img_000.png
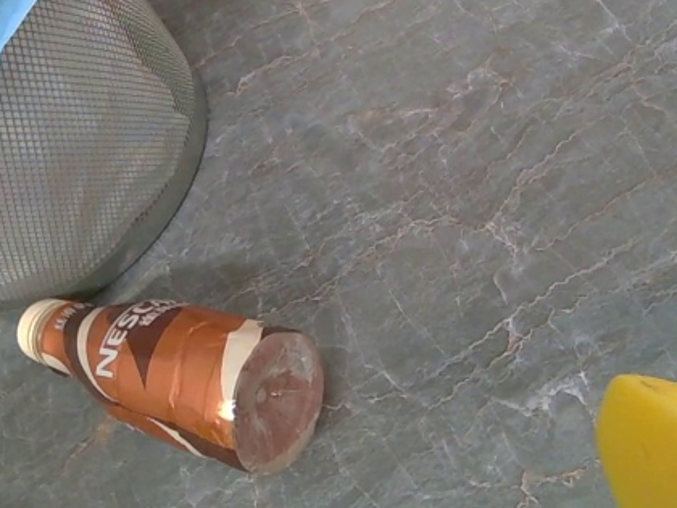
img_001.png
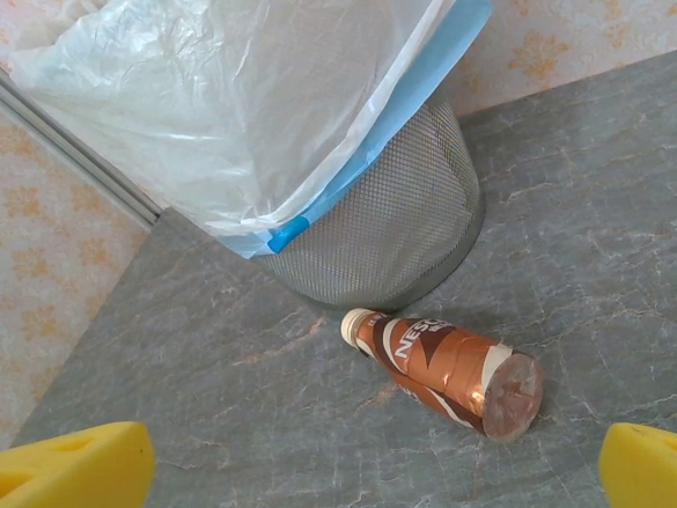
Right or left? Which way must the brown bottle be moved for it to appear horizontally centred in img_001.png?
left

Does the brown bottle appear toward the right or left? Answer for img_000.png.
left

